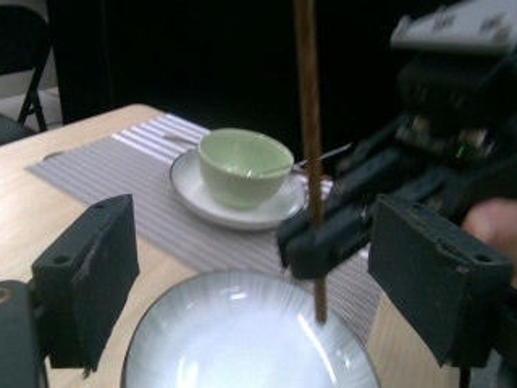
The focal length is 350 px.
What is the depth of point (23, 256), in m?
0.34
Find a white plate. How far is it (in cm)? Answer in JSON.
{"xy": [230, 333], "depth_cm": 28.9}
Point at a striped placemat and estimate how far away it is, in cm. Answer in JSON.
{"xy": [120, 165], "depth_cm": 50.1}
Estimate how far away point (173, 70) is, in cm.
142.5
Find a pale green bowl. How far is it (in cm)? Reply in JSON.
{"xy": [244, 159], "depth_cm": 49.0}
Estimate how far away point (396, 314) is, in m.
0.36
